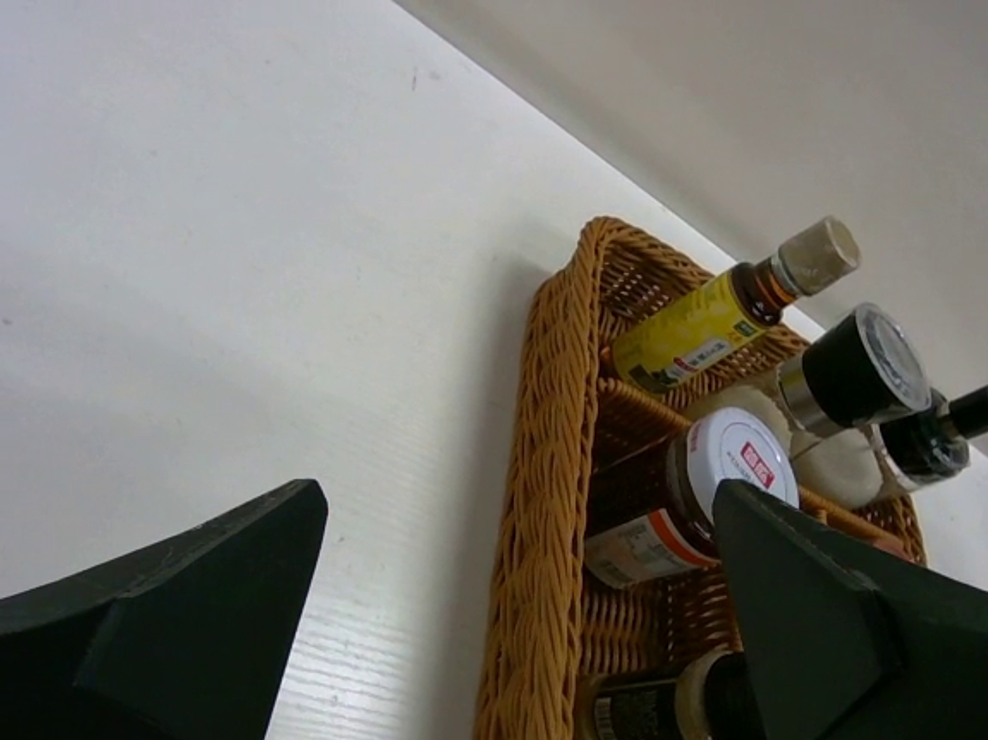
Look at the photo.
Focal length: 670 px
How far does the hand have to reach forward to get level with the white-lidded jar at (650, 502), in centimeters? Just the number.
7.5
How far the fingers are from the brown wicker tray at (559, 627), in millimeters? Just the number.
110
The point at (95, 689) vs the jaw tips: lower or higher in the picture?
lower
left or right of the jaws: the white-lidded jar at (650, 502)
right
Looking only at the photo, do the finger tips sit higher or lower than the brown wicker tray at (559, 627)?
higher
